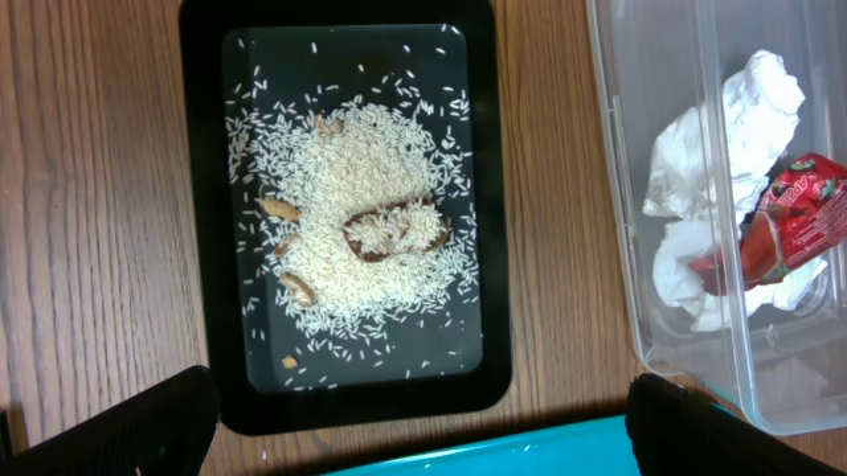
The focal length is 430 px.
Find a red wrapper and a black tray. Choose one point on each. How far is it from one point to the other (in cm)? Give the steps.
Red wrapper: pixel (798, 229), depth ≈ 30.2 cm
Black tray: pixel (375, 396), depth ≈ 30.4 cm
Difference in the image plane ≈ 32.3 cm
Depth difference = 30.4 - 30.2 = 0.2 cm
Distance = √(difference in the image plane² + depth difference²) = √(32.3² + 0.2²) = 32.3 cm
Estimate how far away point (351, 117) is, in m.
0.293
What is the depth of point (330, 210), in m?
0.293
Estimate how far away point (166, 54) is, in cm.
28.0
